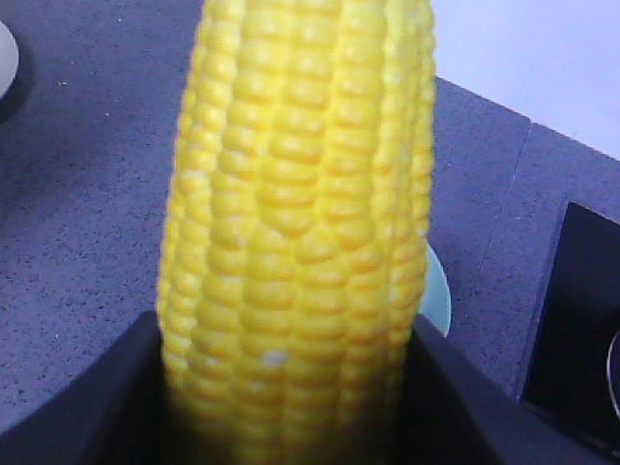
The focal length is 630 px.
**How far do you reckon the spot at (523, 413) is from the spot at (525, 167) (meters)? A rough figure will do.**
0.63 m

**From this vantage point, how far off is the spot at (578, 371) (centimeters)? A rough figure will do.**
53 cm

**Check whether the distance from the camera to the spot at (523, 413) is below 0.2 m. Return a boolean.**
True

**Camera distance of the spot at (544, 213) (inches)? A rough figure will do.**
25 in

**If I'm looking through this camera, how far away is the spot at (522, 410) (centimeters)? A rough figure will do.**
9 cm

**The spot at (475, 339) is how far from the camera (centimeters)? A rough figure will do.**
53 cm

